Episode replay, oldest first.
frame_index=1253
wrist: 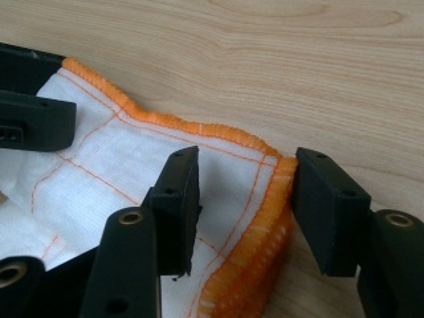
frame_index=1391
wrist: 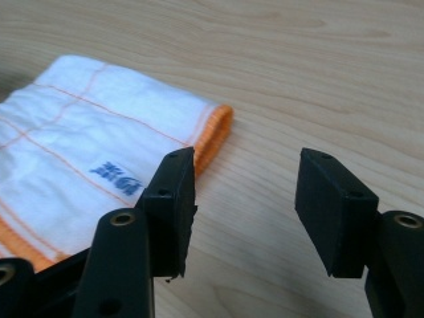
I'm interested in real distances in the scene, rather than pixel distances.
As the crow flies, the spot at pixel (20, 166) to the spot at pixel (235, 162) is 12 cm.
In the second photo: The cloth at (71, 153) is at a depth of 16 cm.
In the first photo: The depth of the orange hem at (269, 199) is 9 cm.
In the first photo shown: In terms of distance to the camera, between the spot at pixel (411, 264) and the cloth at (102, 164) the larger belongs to the cloth at (102, 164).
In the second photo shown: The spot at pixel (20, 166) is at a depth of 16 cm.
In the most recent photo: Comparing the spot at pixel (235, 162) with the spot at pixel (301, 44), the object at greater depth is the spot at pixel (301, 44).
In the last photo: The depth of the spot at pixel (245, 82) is 20 cm.
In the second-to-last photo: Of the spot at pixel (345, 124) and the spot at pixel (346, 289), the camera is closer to the spot at pixel (346, 289).
